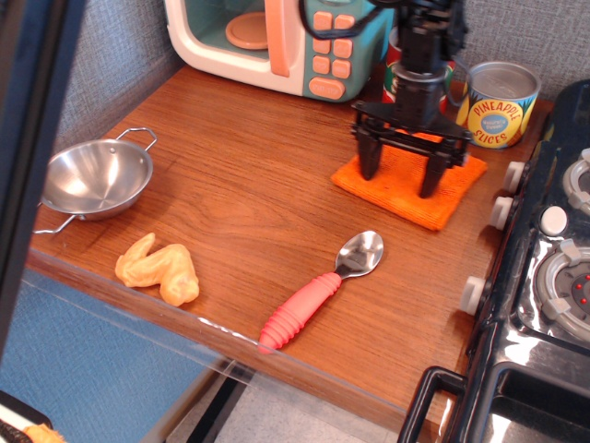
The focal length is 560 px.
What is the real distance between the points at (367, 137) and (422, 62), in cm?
8.4
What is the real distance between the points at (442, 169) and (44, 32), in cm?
36.1
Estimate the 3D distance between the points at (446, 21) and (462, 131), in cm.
8.6
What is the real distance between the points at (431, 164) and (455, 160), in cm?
2.0
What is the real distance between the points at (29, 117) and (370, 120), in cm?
35.8
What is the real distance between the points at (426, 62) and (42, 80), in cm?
32.2
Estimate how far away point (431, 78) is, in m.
0.426
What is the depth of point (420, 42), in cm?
41.7
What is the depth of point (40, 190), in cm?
17.9
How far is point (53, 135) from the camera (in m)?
0.174
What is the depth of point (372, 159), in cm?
50.1
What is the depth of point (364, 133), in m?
0.484
